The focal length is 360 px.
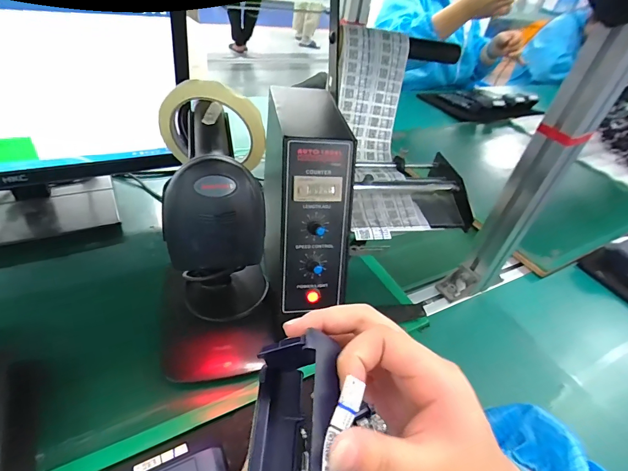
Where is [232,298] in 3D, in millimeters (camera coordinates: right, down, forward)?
(-98, 75, 435)

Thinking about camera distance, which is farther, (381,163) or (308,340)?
(381,163)

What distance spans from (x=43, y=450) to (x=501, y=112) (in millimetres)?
1253

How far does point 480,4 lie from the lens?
89.3 cm

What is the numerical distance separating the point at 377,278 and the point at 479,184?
2.933 feet

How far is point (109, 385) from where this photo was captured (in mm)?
353

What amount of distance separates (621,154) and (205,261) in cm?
117.6

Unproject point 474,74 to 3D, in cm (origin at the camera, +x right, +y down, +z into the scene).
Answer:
(61.8, -61.9, 139.9)

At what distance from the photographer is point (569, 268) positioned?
65.4cm

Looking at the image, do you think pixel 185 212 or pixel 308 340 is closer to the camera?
pixel 308 340

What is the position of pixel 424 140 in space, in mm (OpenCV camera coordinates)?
(417, -362, 1379)

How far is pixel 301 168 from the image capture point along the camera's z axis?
0.34 meters

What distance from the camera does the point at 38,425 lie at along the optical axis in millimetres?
322

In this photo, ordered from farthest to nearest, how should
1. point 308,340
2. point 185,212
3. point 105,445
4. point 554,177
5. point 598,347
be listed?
1. point 598,347
2. point 554,177
3. point 105,445
4. point 185,212
5. point 308,340

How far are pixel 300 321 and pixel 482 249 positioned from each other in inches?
16.13

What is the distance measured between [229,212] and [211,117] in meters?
0.10

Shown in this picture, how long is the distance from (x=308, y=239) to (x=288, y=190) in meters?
0.06

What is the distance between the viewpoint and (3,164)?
17.45 inches

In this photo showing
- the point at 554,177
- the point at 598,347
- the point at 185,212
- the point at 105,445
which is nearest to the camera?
the point at 185,212

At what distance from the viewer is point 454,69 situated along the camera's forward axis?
51.94 inches

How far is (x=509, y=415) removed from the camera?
0.28 meters

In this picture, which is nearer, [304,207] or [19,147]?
[304,207]

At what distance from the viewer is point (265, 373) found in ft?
0.70
